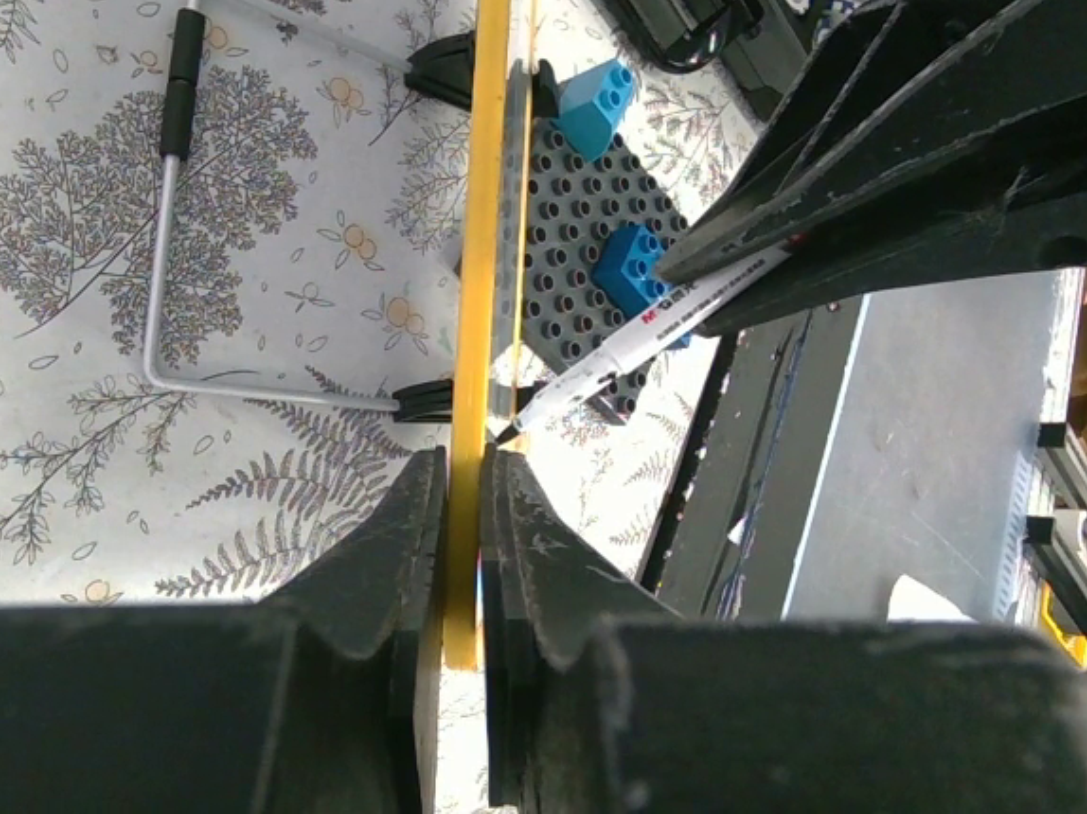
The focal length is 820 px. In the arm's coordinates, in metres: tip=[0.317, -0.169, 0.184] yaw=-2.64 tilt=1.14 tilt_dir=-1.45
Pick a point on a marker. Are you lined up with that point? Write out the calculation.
Marker: at (690, 303)
Where the gripper would land if lowered straight down: (168, 472)
Error right in the image ≈ 0.064 m
Error up in the image ≈ 0.039 m
Image right, in the arm's axes = (cos(yaw), sin(yaw)) = (cos(-2.64), sin(-2.64)) = (-0.877, -0.481)
Image up, in the arm's axes = (-sin(yaw), cos(yaw)) = (0.481, -0.877)
Move = error right · image right + error up · image up = 0.064 · (-0.877, -0.481) + 0.039 · (0.481, -0.877) = (-0.037, -0.065) m
New position = tip + move = (0.317, -0.169) + (-0.037, -0.065) = (0.280, -0.234) m
Length of the move = √((-0.037)² + (-0.065)²) = 0.075 m
Lined up (within 0.02 m)? 0.075 ≥ 0.02, so no
